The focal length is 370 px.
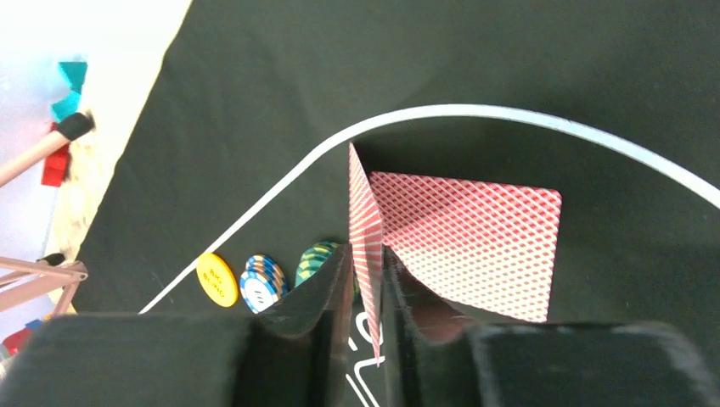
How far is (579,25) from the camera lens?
11.9 cm

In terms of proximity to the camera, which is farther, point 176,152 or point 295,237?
point 176,152

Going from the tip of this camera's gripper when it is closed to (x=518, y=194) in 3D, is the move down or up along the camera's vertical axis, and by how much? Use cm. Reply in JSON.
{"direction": "up", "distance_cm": 3.2}

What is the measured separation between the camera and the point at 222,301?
309 mm

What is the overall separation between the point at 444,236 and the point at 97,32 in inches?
12.37

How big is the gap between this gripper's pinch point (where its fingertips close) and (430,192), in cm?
5.1

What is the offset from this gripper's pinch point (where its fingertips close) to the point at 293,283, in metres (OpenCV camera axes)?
(-0.048, 0.025, 0.104)

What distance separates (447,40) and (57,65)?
37.7 cm

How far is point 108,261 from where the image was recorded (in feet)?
1.466

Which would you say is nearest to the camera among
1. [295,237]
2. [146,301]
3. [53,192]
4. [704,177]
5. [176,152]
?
[704,177]

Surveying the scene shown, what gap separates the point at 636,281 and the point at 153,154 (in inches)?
12.94

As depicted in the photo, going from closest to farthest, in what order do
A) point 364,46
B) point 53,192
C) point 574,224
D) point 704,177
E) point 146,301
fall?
point 704,177 < point 574,224 < point 364,46 < point 146,301 < point 53,192

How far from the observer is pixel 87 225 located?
447 millimetres

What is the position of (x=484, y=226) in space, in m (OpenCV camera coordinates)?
(0.051, 0.008, 0.161)

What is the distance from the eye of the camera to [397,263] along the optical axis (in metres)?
0.129

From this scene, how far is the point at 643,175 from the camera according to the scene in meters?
0.123

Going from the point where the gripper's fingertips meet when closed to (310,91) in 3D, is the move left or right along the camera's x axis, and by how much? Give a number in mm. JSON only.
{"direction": "left", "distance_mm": 27}

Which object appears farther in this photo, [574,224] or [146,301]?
[146,301]

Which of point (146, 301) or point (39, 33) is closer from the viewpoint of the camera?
point (39, 33)

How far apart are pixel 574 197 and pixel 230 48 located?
19.4 centimetres

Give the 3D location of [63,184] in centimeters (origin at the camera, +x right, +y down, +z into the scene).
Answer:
(-37.2, -3.0, 44.6)

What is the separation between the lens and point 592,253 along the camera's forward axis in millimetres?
141

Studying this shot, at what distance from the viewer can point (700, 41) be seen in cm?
10.5

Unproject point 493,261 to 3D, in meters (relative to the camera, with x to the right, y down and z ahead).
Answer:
(0.057, 0.024, 0.165)

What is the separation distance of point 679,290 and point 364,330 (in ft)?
0.514

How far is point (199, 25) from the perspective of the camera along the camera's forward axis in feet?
0.718

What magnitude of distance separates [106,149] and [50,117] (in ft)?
0.366
